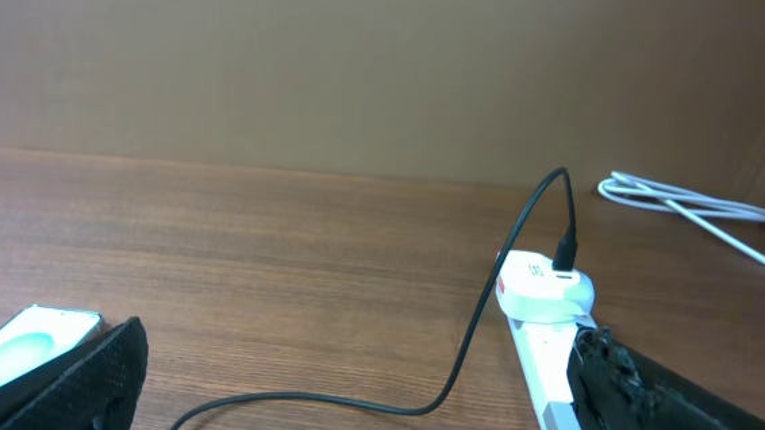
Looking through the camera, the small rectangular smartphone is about 0.327 meters away.
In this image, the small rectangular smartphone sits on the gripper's left.
